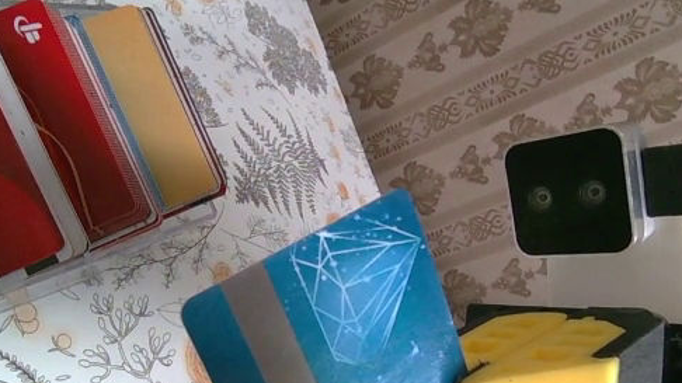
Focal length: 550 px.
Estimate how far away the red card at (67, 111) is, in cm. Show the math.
Physical size ≈ 9.0 cm
Edges: (15, 6), (127, 229)
Apparent size = √((127 − 15)² + (229 − 6)²) = 250 px
Depth = focal length × physical size ÷ apparent size = 550 × 9.0 ÷ 250 = 19.8 cm
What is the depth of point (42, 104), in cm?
20.1
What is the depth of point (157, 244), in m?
0.30
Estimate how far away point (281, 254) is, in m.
0.10
